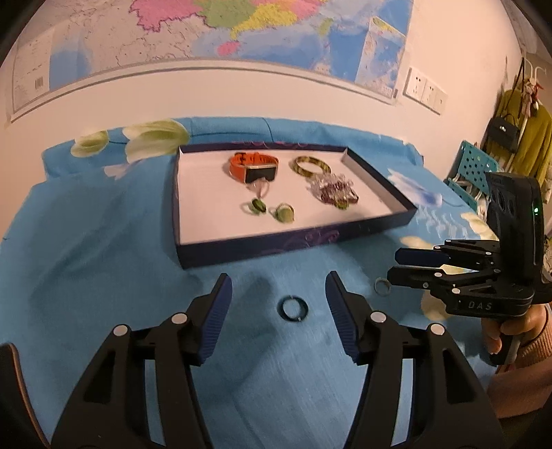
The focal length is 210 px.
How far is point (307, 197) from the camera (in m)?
0.268
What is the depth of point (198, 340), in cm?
6.7
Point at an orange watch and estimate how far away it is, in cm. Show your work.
Position in the image: (248, 167)
Edge pixels: (229, 168), (277, 168)
Size in pixels = 277 - 229 = 48 px
Physical size ≈ 6.2 cm
Distance = focal length × physical size / size in pixels = 210 × 6.2 / 48 = 27.1 cm
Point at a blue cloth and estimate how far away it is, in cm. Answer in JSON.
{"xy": [104, 283], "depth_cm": 12.8}
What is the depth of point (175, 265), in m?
0.162
